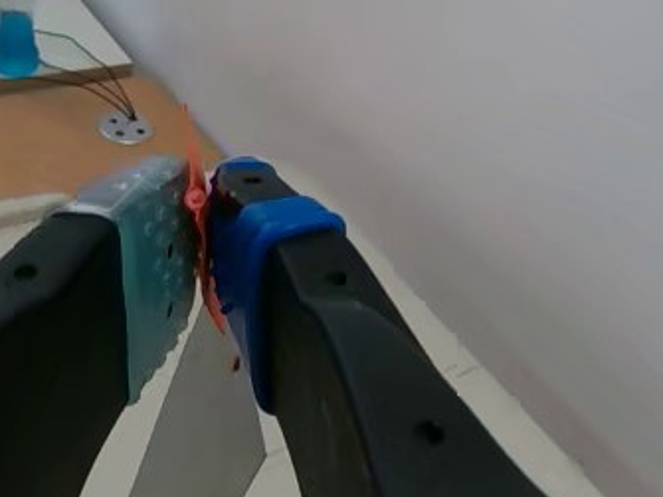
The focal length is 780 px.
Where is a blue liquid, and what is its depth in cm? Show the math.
Location: (14, 54)
Edge pixels: (14, 10), (14, 76)
Apparent size = 76 - 10 = 66 px
True size ~ 9.2 cm
Depth = focal length * true size / apparent size = 780 * 9.2 / 66 = 108.7 cm
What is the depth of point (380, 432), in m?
0.066
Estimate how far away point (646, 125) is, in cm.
58.4
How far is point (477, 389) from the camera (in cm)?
56.3
